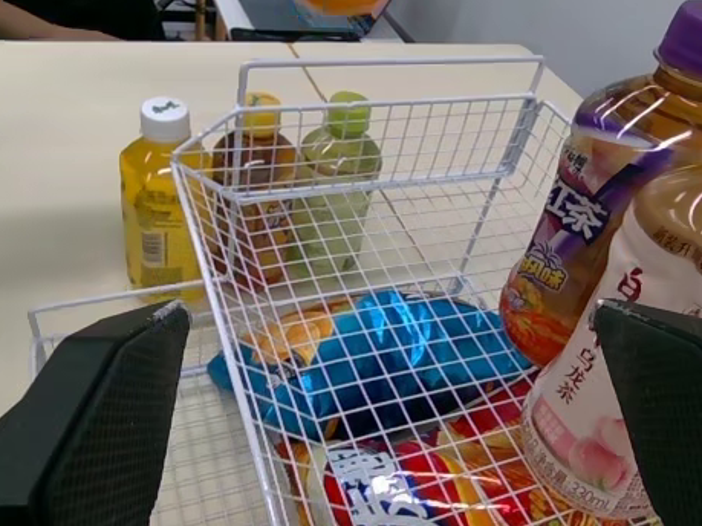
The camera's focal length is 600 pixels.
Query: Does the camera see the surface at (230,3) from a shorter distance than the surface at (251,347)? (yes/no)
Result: no
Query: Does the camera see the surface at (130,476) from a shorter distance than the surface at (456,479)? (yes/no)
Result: yes
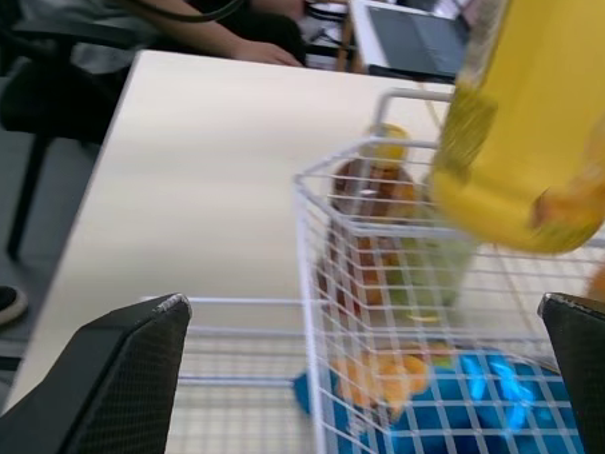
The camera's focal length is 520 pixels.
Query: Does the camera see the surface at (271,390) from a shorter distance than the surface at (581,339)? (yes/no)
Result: no
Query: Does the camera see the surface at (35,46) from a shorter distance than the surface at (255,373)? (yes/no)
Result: no
